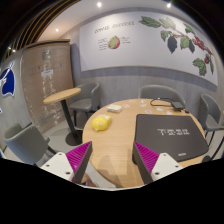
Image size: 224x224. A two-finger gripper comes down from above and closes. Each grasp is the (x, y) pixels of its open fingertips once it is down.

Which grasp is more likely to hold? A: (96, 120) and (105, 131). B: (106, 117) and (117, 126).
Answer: A

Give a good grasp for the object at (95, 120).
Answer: [[91, 127], [113, 120]]

